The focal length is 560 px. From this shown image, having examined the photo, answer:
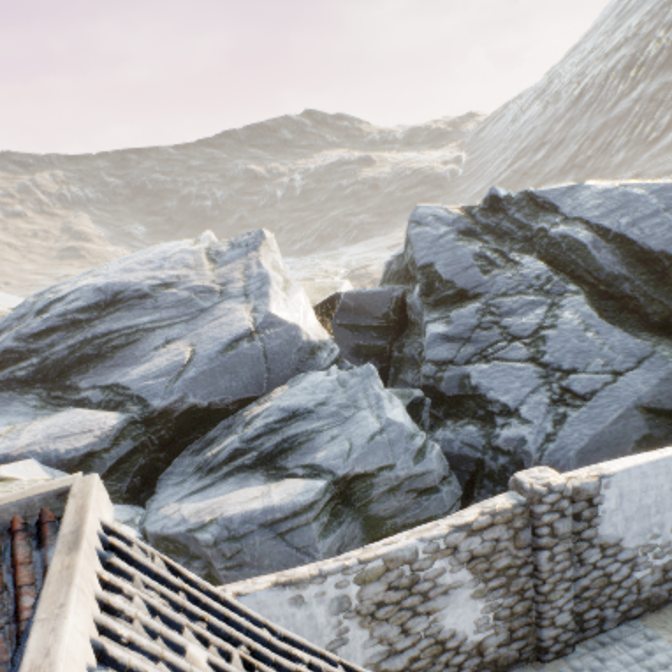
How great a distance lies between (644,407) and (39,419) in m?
15.6

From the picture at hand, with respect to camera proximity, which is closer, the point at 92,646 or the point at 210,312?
the point at 92,646

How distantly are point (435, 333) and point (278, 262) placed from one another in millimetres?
7736

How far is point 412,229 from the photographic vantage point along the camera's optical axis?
19696mm

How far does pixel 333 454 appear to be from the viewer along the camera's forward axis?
12.2 m

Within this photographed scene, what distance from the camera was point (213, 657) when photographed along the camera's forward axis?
3.22 metres

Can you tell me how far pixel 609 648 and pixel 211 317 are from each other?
13.8m

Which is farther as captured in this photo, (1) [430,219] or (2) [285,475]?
(1) [430,219]

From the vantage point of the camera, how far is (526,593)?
860 cm

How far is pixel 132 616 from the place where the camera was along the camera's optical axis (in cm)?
301

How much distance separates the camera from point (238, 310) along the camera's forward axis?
1801 cm

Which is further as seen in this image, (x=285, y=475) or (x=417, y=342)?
(x=417, y=342)

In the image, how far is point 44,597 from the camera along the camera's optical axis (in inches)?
104

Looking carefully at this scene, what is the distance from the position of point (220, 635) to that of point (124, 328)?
16458 millimetres

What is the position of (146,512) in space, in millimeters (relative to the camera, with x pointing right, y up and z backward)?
(-4527, -4276, -13154)

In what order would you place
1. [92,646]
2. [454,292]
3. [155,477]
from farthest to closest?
[454,292]
[155,477]
[92,646]

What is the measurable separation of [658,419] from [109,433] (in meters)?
12.8

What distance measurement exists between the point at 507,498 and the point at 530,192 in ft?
40.8

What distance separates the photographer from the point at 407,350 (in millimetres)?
17993

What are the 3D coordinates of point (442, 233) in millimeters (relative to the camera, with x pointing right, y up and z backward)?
(3474, 3256, -18723)

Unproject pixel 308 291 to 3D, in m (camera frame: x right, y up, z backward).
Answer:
(-1.09, 1.71, -23.05)

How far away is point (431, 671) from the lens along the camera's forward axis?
27.2 ft

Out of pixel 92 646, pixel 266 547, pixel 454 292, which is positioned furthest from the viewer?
pixel 454 292
